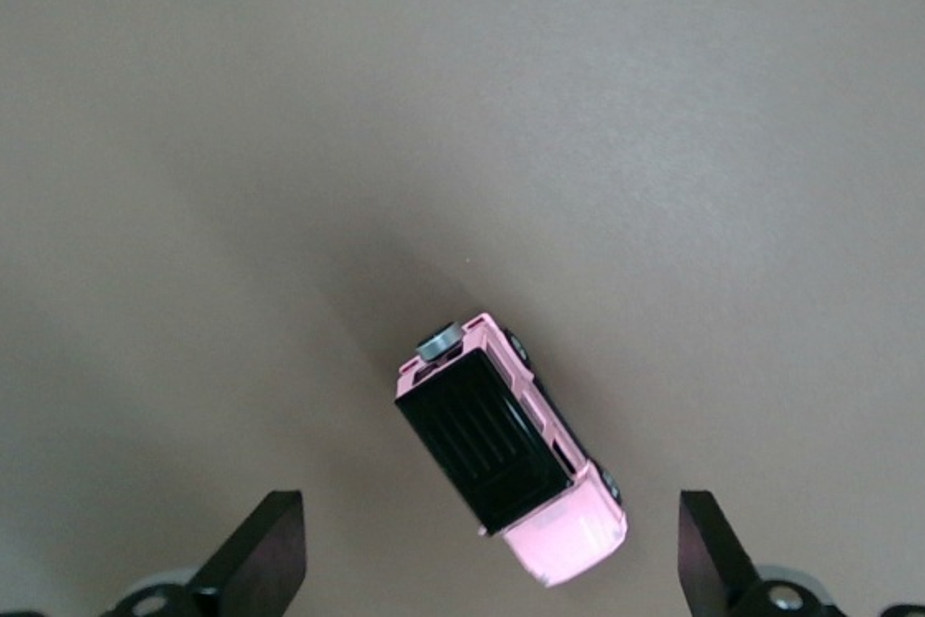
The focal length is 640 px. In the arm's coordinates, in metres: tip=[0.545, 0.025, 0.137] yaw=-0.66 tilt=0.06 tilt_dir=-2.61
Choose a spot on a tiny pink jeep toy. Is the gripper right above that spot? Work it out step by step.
Tiny pink jeep toy: pixel (470, 395)
Going straight down, the gripper lands at: (513, 378)
Gap right in the picture ≈ -0.017 m
Gap up in the picture ≈ -0.004 m
Picture right, in the arm's axes = (cos(yaw), sin(yaw)) = (cos(-0.66), sin(-0.66)) = (0.790, -0.613)
Picture up, in the arm's axes = (-sin(yaw), cos(yaw)) = (0.613, 0.790)
Move = gap right × picture right + gap up × picture up = -0.017 × (0.790, -0.613) + (-0.004) × (0.613, 0.790) = (-0.016, 0.007) m
New position = tip + move = (0.545, 0.025) + (-0.016, 0.007) = (0.529, 0.032) m
Distance to move = √((-0.016)² + 0.007²) = 0.017 m
Lined up (within 0.02 m)? 0.017 < 0.02, so yes
